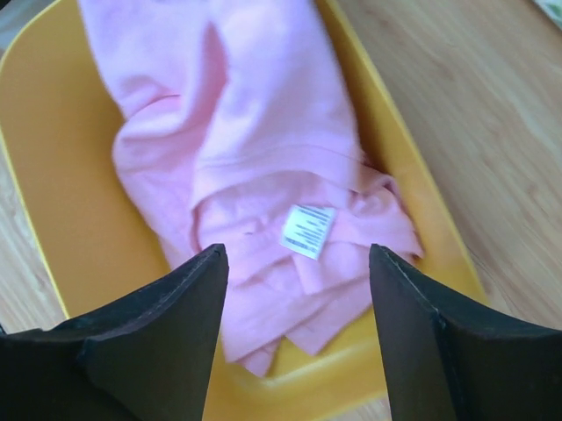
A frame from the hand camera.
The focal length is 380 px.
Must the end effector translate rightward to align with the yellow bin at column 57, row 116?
no
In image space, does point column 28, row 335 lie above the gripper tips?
no
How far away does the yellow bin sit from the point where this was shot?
25.4 centimetres
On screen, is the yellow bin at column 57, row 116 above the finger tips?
yes
